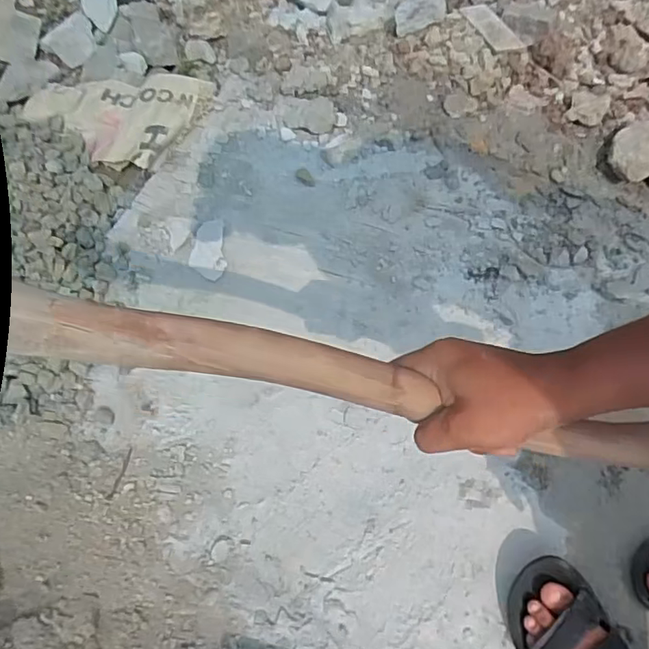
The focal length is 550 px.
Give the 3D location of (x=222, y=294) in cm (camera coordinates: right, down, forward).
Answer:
(-16.0, -4.8, 85.9)

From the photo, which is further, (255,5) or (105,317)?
(255,5)

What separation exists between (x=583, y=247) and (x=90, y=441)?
2.699ft

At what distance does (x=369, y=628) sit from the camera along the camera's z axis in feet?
2.131

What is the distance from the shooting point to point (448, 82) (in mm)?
1060

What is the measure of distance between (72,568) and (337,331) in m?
0.461

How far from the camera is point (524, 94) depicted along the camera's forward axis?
3.446ft

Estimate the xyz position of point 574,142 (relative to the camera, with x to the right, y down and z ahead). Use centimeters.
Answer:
(46.7, -33.9, 102.4)

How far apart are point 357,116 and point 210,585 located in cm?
82.0

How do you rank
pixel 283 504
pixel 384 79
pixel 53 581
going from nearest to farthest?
pixel 53 581, pixel 283 504, pixel 384 79

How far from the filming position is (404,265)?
2.950ft

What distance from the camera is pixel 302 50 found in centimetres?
108.7

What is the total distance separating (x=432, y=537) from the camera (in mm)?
703

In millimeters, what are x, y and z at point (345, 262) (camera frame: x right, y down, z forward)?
(34, -101, 896)

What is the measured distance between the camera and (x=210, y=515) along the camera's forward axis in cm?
71.2

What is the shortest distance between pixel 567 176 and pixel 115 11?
949 mm

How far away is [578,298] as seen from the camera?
34.82 inches

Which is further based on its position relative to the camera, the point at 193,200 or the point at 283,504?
the point at 193,200

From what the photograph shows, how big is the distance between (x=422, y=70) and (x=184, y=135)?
47.7 cm

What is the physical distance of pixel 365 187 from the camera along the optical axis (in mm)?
975

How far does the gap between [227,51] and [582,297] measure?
31.81 inches

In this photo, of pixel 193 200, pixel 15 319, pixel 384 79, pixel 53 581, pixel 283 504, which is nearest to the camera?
pixel 15 319

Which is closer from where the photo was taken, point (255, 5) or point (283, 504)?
point (283, 504)
